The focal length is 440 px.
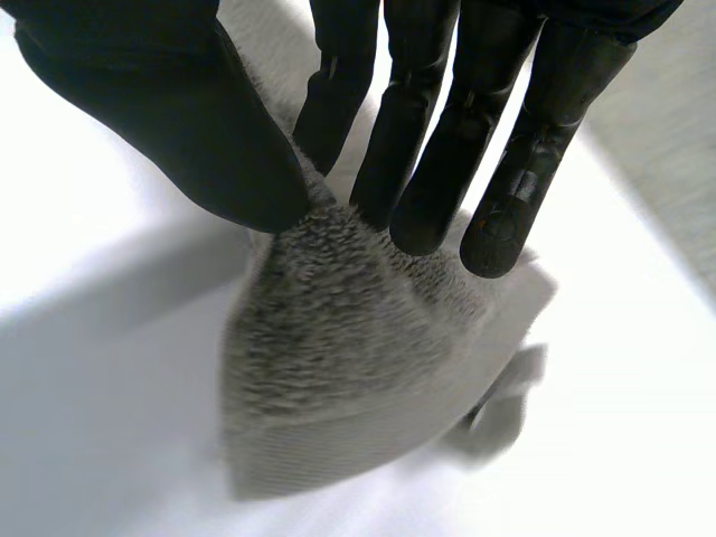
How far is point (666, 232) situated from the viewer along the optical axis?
1.744 ft

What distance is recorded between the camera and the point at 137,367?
179mm

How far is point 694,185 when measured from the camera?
1.738 ft

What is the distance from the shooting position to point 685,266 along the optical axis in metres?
0.518

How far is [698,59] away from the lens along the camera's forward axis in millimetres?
487

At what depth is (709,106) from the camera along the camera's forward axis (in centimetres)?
49.5

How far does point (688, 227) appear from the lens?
54.9 cm

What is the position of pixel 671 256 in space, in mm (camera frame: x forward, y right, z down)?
(508, 369, -9)

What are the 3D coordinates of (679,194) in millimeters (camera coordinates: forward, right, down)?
(542, 404, -88)

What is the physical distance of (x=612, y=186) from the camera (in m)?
0.497

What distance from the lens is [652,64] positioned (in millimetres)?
513

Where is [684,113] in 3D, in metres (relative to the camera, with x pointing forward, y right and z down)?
(0.512, 0.387, -0.178)
